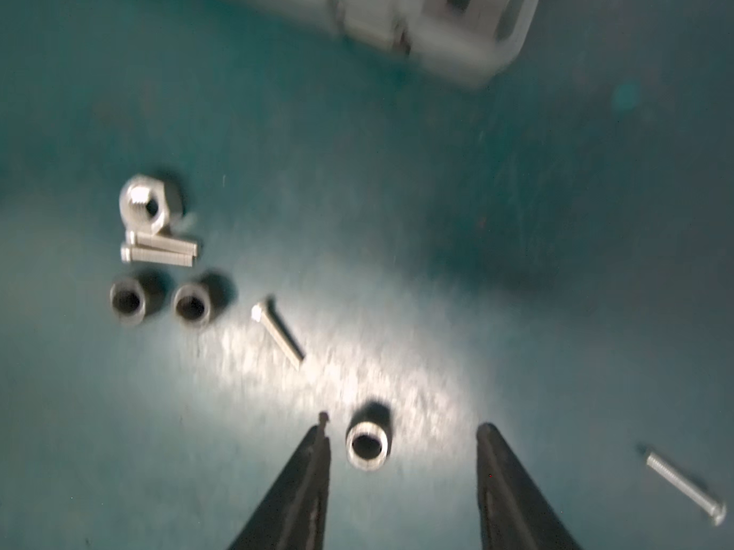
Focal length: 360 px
If the large silver nut at pixel <150, 199> were pushed to the left in the image, would it end up nearer the photo's centre? no
Sorting detections by x ascending, would the large silver nut at pixel <150, 199> come after or before an object sitting exactly at the image centre? before
